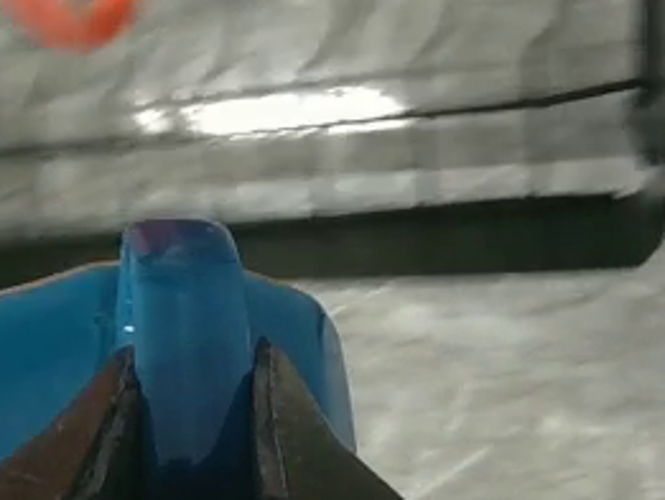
1. The spot at column 146, row 62 — depth (cm)? Tell me briefly.
Close to 35.9 cm.
2. which of the spot at column 482, row 429 and the spot at column 47, row 404 does the camera see from farther away
Tell me briefly.
It would be the spot at column 482, row 429.
3. Depth estimate for the spot at column 650, row 8, please. [cm] Tell me briefly.
It's about 31.6 cm away.
4. Which is more close to camera, the spot at column 169, row 485 or the spot at column 467, row 399? Tell me briefly.
The nearer one is the spot at column 169, row 485.
5. Let me check the distance from the spot at column 108, row 200 to the spot at column 146, row 62. [cm] Tell me briefly.
About 6.0 cm apart.
6. distance from camera to the spot at column 108, row 200 (cm)? Tell me briefly.
The spot at column 108, row 200 sits about 38.8 cm away.
7. What's the spatial distance between the spot at column 47, row 404 and the spot at column 467, row 399 (cm)? Tell me briefly.
25.1 cm
